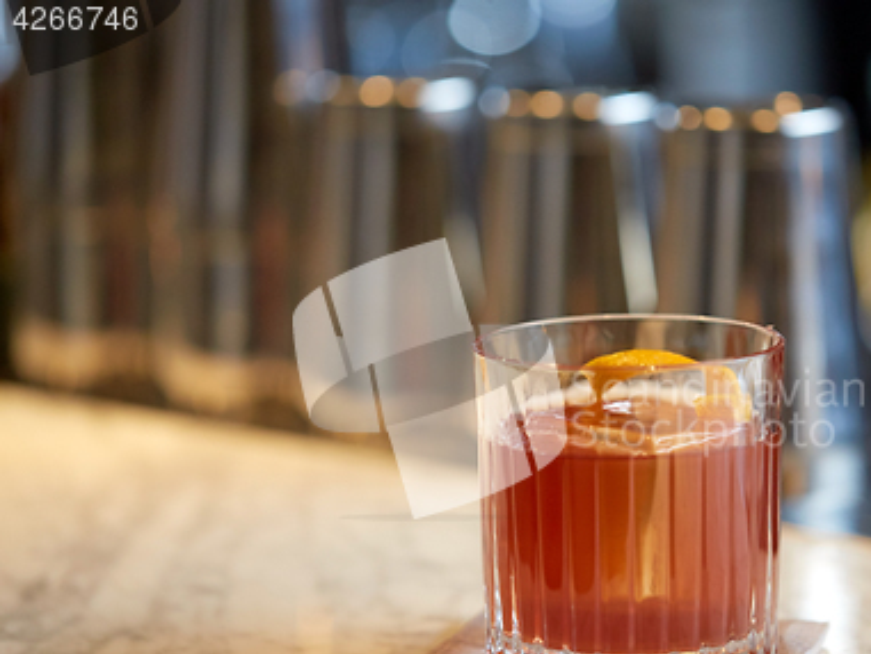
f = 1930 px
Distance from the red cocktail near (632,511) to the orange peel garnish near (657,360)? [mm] 44mm
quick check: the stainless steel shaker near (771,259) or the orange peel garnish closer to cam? the orange peel garnish
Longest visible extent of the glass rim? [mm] 87mm
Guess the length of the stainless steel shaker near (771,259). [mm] 151mm
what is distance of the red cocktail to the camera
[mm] 520mm
